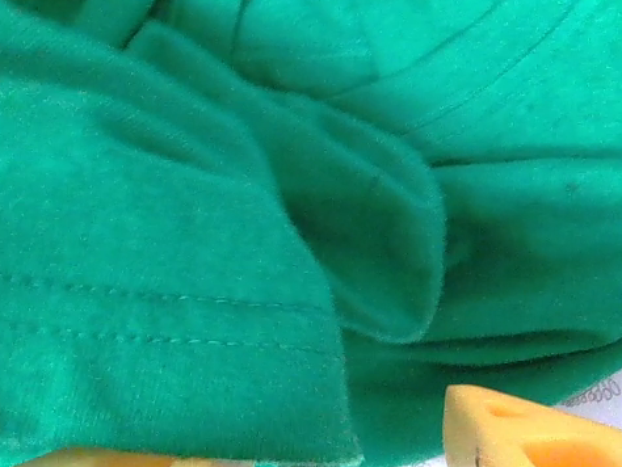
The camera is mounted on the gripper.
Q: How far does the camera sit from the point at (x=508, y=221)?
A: Looks like 5.5 inches.
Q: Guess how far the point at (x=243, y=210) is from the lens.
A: It's about 3.4 inches away.
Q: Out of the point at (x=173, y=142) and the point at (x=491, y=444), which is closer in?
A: The point at (x=491, y=444) is closest.
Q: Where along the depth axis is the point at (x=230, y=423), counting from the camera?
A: Its depth is about 2.8 inches.
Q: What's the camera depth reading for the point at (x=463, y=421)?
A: About 3.2 inches.
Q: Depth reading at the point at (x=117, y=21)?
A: 5.6 inches.
